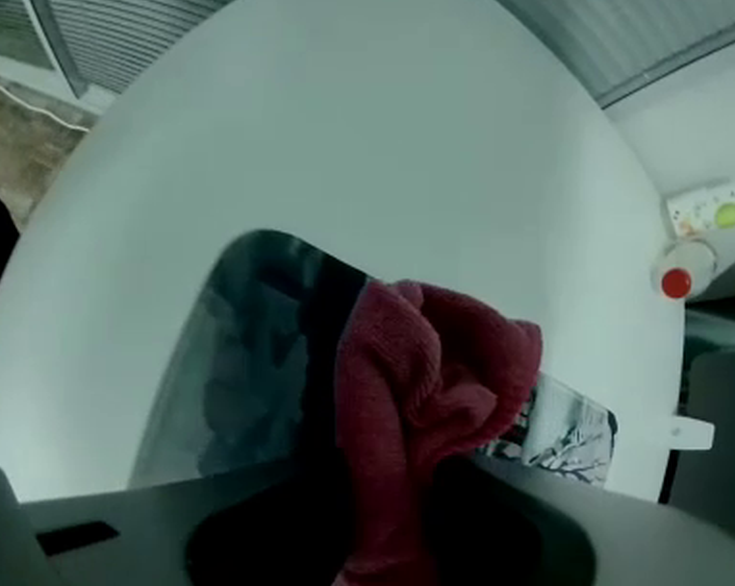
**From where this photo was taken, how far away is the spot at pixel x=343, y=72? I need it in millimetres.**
Around 125 mm

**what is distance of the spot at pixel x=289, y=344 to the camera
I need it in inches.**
Around 4.0 in

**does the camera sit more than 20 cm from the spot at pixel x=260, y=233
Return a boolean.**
False

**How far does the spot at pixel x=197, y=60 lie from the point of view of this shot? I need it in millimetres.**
Around 100 mm

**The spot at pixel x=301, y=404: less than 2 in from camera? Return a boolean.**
False

